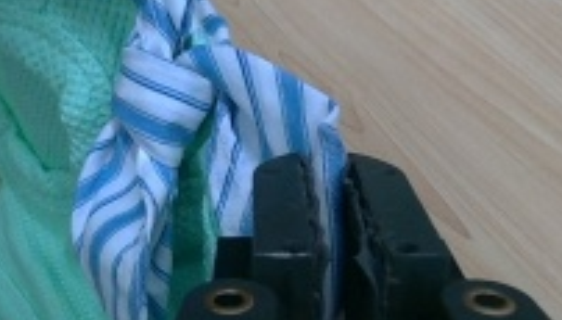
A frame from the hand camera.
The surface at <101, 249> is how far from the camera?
3.8 in
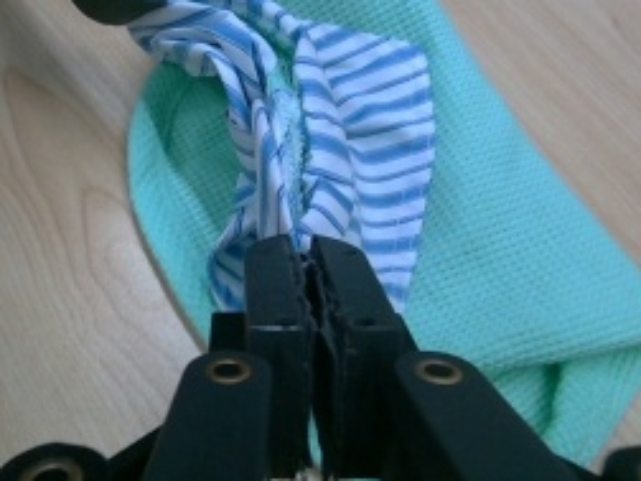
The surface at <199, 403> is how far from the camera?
2.5 in
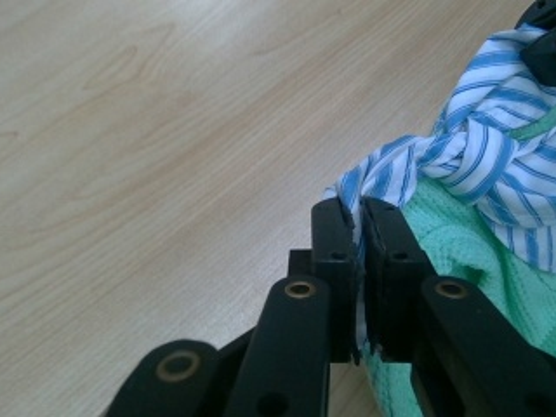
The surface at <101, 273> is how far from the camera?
6.6 in
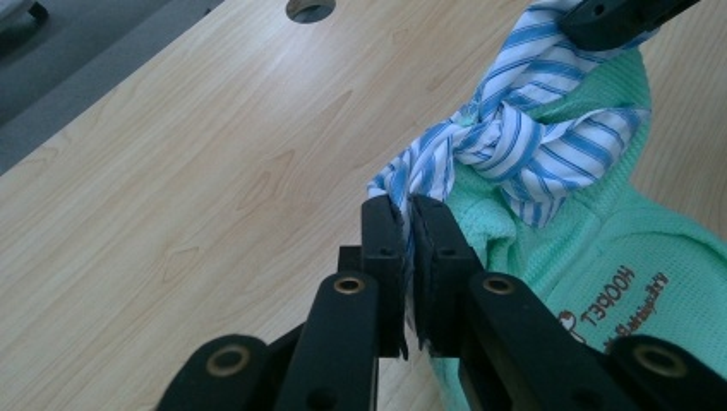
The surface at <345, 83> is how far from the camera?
12.2 in
